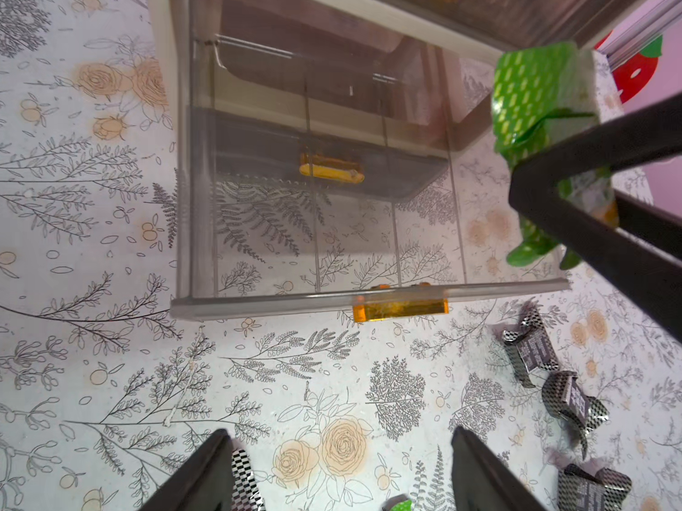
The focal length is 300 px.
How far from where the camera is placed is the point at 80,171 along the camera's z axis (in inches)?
8.64

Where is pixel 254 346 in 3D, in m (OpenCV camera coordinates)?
(-0.064, 0.064, 0.224)

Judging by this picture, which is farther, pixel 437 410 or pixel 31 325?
pixel 437 410

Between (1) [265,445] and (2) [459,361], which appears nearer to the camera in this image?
(1) [265,445]

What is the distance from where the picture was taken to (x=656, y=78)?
0.562 m

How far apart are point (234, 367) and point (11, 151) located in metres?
0.199

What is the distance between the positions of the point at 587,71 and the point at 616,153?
52mm

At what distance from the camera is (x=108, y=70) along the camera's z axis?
0.244m

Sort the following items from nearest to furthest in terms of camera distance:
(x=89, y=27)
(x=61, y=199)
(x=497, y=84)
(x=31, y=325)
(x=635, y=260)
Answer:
(x=635, y=260), (x=497, y=84), (x=31, y=325), (x=61, y=199), (x=89, y=27)

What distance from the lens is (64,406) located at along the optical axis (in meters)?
0.181

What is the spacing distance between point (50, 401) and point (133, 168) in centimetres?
15.1

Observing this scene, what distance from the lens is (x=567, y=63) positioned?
108mm

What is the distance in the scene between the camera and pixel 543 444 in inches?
11.29

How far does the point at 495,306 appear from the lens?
31.2 centimetres

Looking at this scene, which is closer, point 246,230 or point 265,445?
point 265,445

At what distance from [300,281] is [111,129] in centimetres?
17.6

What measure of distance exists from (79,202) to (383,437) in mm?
274

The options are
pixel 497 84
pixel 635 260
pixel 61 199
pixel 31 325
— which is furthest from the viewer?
pixel 61 199

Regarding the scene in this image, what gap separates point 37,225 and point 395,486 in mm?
305

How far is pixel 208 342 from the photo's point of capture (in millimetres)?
215

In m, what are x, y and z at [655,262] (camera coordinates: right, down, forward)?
(0.075, 0.002, 0.071)

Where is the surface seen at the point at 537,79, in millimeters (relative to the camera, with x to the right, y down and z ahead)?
(69, -57, 107)

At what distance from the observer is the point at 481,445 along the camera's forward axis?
0.075m
